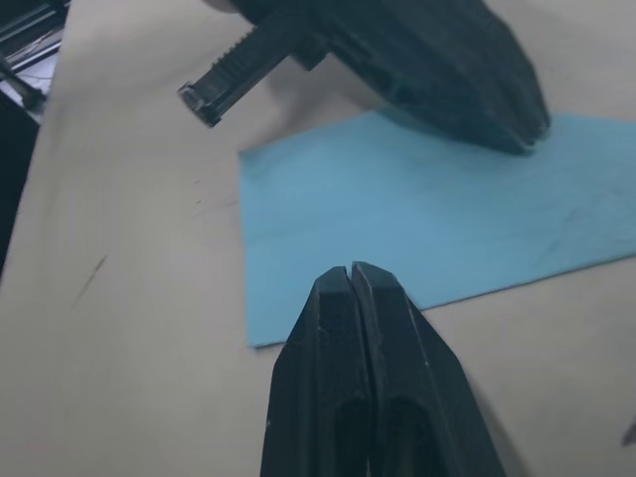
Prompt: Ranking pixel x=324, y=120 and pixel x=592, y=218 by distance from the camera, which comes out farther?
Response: Of pixel x=324, y=120 and pixel x=592, y=218, the one with the larger depth is pixel x=324, y=120.

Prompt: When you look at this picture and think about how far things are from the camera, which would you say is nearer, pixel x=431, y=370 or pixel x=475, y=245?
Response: Of pixel x=431, y=370 and pixel x=475, y=245, nearest the camera position is pixel x=431, y=370.

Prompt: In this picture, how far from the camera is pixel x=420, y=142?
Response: Seen from the camera, pixel x=420, y=142 lies at a depth of 12.1cm.

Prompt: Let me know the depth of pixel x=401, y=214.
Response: The range from the camera to pixel x=401, y=214 is 11.0cm.

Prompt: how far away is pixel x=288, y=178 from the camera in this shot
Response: From where the picture was taken, pixel x=288, y=178 is about 13.1cm away.

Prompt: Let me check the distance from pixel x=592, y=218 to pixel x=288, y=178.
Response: The vector from pixel x=592, y=218 to pixel x=288, y=178 has a length of 8.6cm.

